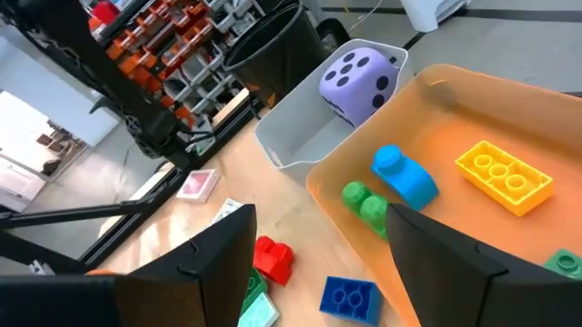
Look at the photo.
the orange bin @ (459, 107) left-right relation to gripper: right
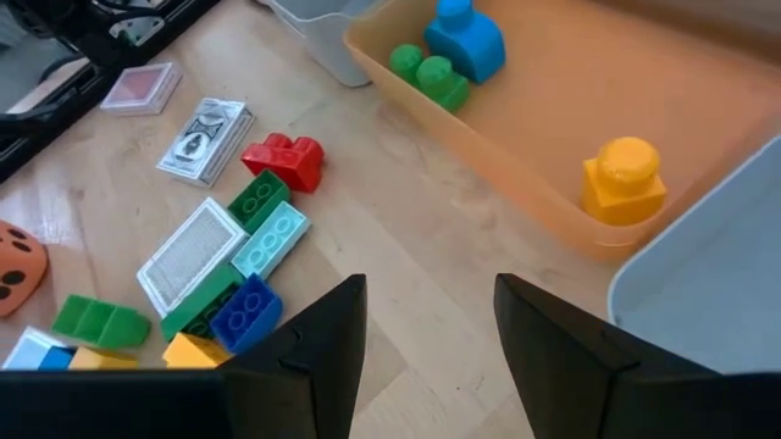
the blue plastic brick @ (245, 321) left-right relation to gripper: left
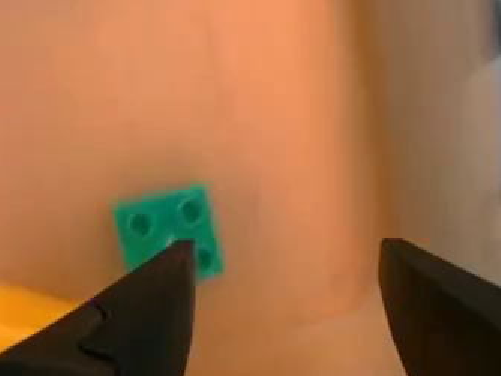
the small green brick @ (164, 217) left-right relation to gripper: left
